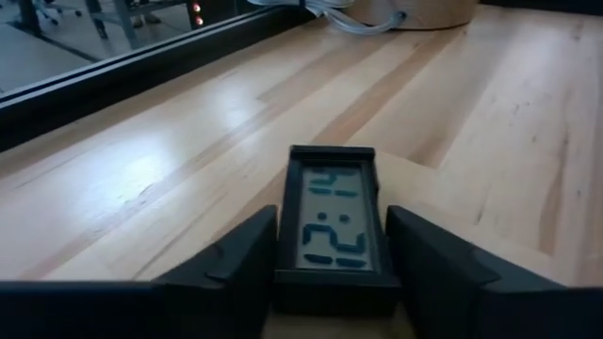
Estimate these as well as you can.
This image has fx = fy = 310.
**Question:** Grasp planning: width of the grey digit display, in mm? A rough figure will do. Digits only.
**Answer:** 22

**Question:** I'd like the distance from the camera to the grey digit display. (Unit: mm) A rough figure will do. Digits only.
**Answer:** 92

